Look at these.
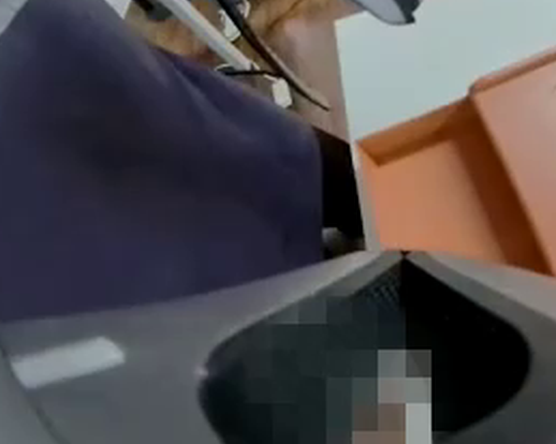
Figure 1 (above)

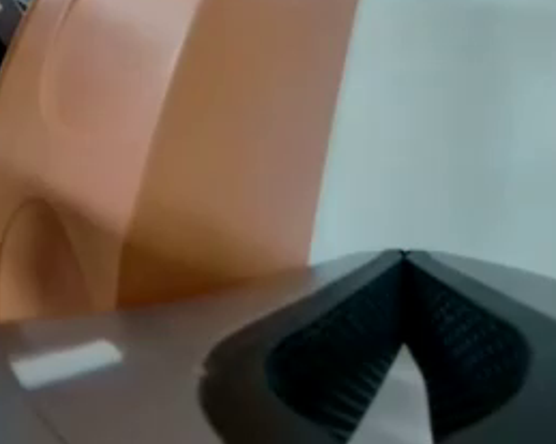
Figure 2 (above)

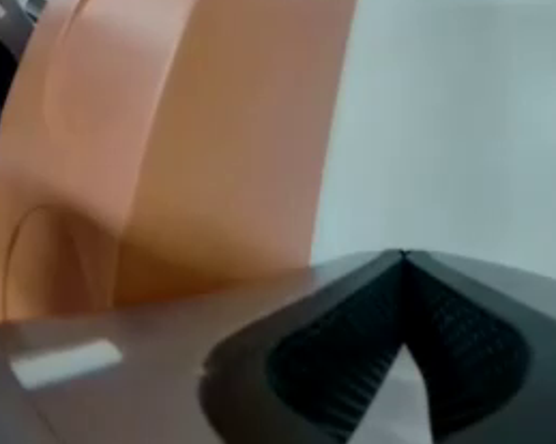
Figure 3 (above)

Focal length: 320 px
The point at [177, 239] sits 3.7 inches from the camera.
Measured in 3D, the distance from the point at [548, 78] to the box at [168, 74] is 4.8 inches.
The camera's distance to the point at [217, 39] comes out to 3.3 inches.
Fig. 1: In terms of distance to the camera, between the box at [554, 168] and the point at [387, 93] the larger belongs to the point at [387, 93].
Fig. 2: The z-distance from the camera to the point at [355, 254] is 4.7 inches.
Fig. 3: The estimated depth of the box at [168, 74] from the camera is 3.1 inches.
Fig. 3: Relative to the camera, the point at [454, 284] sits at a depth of 3.3 inches.
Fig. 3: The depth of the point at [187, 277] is 3.8 inches.
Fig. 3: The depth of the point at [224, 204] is 4.0 inches.
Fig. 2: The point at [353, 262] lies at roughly 4.8 inches from the camera.
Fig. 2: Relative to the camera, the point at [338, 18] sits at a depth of 4.5 inches.
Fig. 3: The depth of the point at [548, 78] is 3.1 inches.
